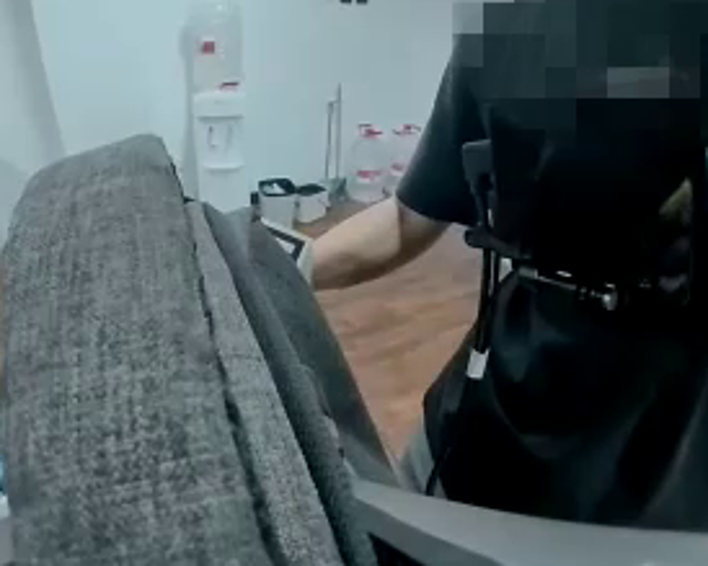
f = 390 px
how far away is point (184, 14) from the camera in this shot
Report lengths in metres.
1.73 m

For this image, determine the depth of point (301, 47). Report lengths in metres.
2.24 m

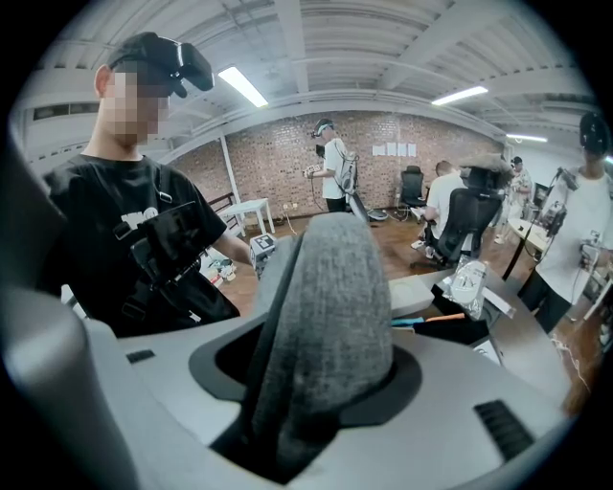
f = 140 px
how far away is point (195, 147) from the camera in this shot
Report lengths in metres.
2.72 m

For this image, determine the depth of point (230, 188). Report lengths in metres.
3.23 m

